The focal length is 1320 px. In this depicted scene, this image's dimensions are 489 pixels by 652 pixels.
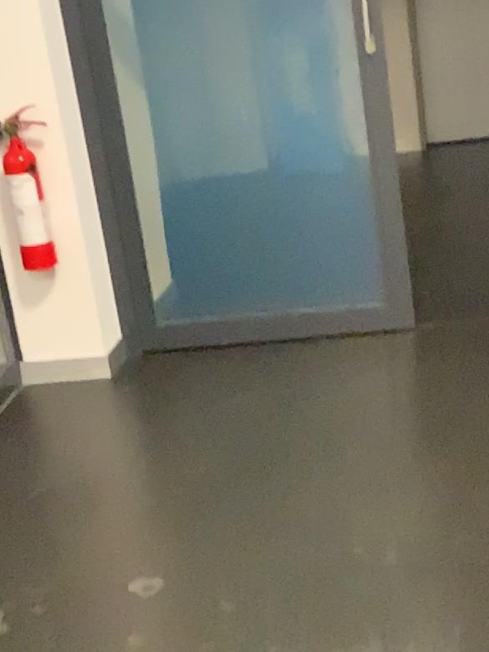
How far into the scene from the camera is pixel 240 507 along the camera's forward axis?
3.39 m

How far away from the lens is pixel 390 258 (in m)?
4.48

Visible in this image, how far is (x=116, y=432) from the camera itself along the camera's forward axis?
399cm

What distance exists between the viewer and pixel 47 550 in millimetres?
3326

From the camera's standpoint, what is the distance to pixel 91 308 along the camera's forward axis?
450 cm

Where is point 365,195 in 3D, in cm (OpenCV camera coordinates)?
(41, -44, 439)

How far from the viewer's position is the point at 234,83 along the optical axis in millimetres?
4343

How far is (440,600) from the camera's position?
2815 mm

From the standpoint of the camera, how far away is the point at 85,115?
14.5 ft

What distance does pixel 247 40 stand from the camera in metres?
4.30
